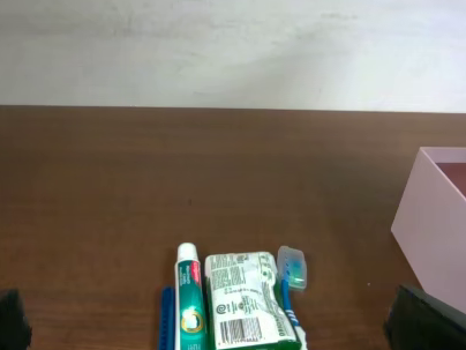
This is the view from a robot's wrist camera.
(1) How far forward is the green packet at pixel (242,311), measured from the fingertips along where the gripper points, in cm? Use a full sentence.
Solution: Along where the gripper points, the separation between its tips and the green packet at pixel (242,311) is 11.4 centimeters.
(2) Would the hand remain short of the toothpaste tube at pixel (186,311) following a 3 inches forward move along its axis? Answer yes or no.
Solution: Yes.
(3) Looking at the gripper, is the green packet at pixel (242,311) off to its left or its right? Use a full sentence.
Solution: With the gripper as reference, the green packet at pixel (242,311) sits to the right.
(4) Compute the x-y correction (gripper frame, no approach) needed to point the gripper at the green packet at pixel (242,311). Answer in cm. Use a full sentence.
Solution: Aligning the claw with the green packet at pixel (242,311) in the gripper's own frame takes 2.2 centimeters to the right and 12.0 centimeters down.
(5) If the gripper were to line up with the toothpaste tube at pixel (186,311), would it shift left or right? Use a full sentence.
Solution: To line up with the toothpaste tube at pixel (186,311), the gripper must shift left.
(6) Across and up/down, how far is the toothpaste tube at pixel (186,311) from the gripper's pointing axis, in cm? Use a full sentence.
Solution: To line the gripper up with the toothpaste tube at pixel (186,311) in its own frame, it should move 1.7 centimeters to the left and 13.3 centimeters down.
